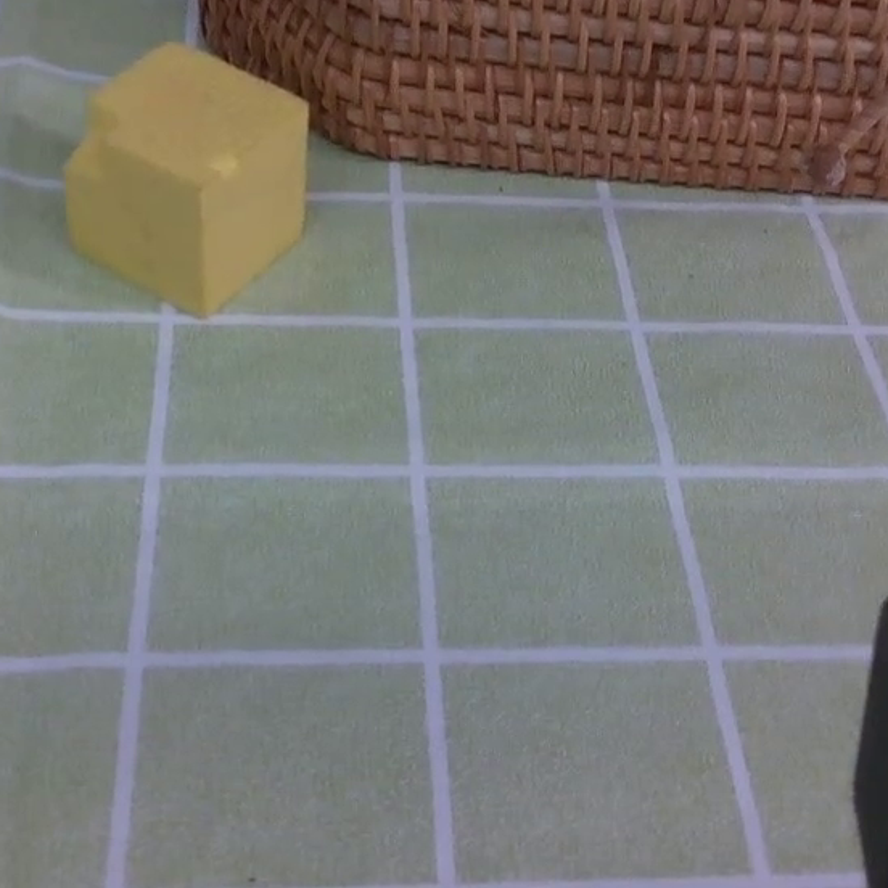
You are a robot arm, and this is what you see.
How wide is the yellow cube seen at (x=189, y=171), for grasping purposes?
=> 1.9 inches.
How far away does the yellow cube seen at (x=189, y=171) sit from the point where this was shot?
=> 10.6 inches.
